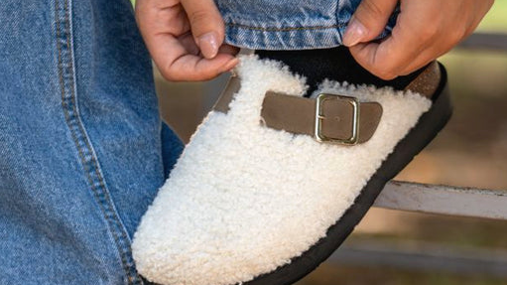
[INFO] gripper opening for the white sherpa clog at [279, 180]: 4.5 in
[INFO] the white sherpa clog at [279, 180] distance to camera: 40.2 in
